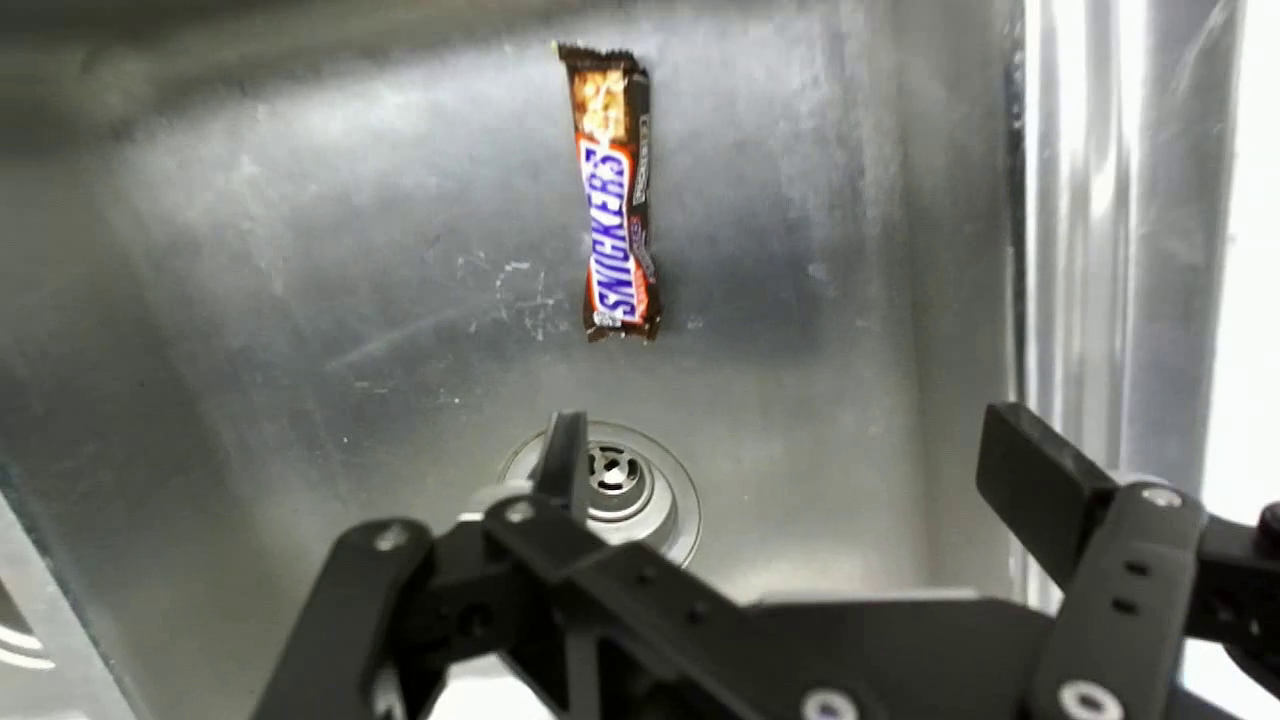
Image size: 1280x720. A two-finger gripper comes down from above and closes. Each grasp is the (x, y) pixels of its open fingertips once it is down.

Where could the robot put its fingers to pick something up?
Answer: [[569, 207], [666, 206]]

